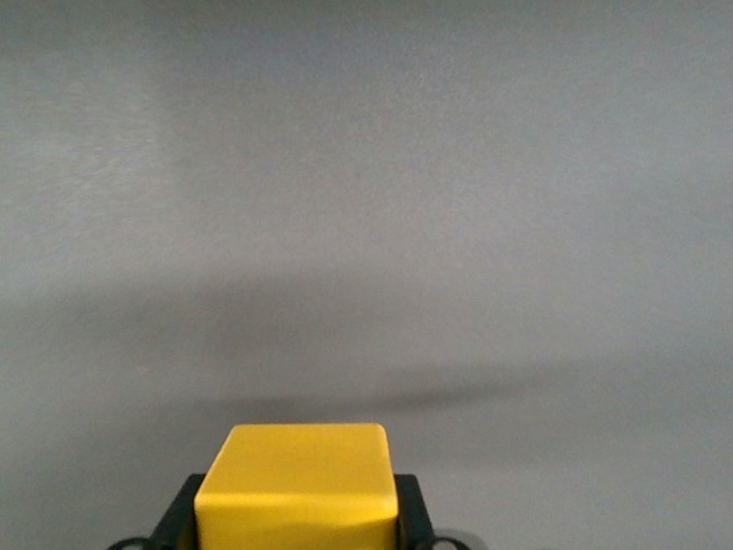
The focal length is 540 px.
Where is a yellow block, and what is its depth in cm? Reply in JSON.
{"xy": [296, 501], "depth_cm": 12.2}
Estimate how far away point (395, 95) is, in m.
0.219
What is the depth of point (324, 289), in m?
0.239
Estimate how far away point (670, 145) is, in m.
0.223
